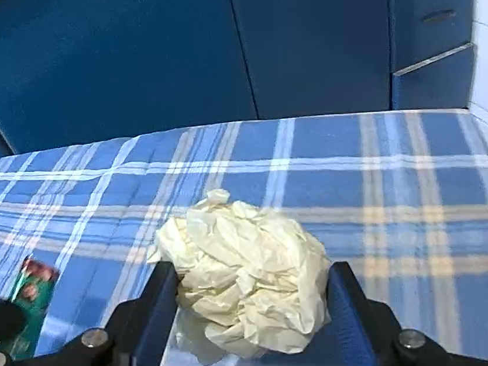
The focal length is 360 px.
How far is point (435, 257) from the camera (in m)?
0.181
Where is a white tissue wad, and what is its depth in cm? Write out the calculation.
Pixel: (251, 270)
Edge pixels: (180, 281), (328, 261)
Size in the image = sqrt((328 - 180)^2 + (281 - 261)^2) = 149 px
Real size: about 4.8 cm
Depth = focal length * real size / size in the image = 360 * 4.8 / 149 = 11.6 cm
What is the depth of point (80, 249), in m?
0.249
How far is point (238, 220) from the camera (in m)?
0.117
